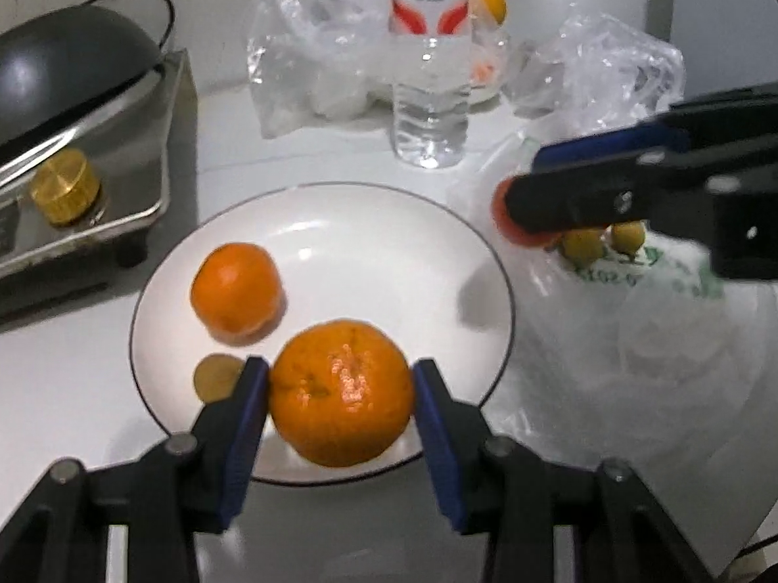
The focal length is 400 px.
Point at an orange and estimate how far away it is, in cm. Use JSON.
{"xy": [342, 383], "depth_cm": 10.2}
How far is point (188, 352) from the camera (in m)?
0.180
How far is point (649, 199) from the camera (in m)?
0.072
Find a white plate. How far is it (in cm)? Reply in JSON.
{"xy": [386, 258], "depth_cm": 22.4}
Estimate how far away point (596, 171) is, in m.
0.085
